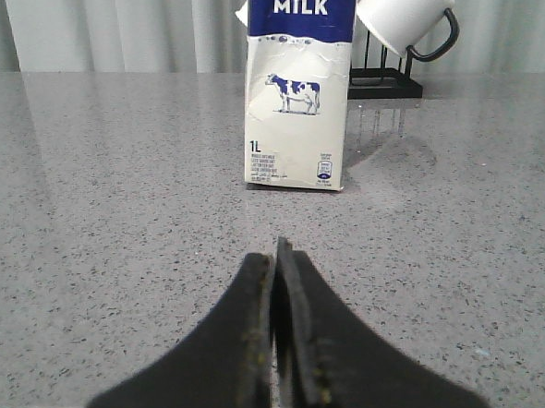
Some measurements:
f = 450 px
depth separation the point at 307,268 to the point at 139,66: 645 mm
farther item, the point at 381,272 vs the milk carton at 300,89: The milk carton at 300,89
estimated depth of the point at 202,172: 387 mm
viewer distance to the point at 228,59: 756 mm
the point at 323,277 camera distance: 257 mm
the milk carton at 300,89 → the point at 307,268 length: 224 mm
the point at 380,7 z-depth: 527 mm
